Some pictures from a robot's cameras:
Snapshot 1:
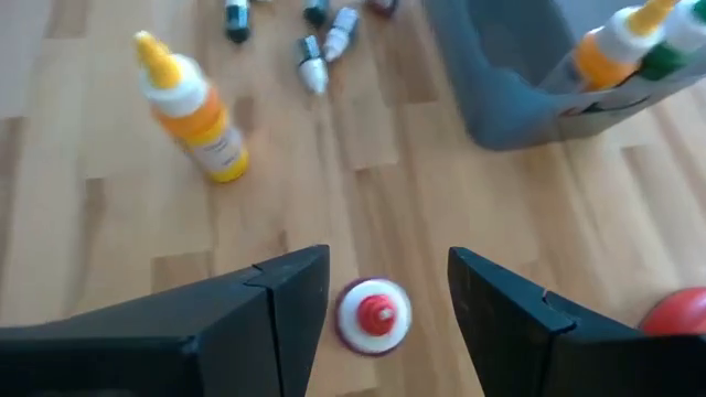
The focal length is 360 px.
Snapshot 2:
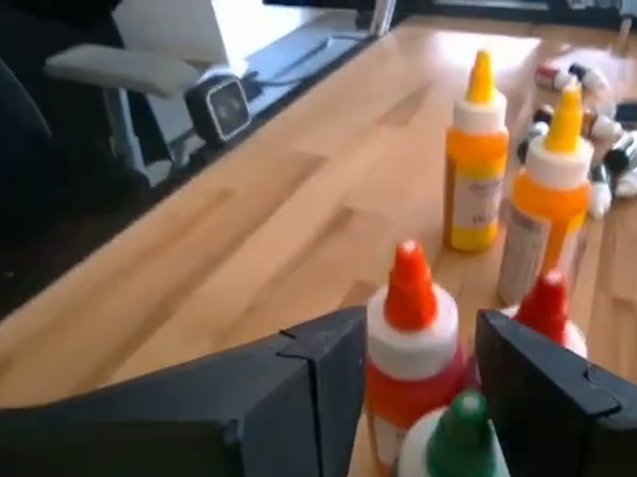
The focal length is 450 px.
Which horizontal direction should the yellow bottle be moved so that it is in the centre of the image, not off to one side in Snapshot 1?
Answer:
right
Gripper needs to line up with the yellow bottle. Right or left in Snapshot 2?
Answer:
right
